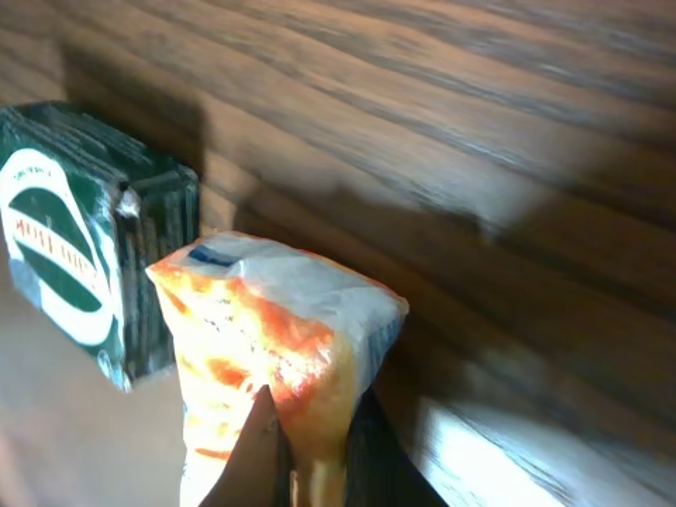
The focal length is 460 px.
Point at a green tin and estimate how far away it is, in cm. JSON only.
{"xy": [96, 195], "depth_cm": 10.1}
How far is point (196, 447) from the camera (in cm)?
9.4
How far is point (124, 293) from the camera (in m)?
0.112
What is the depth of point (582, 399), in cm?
7.6
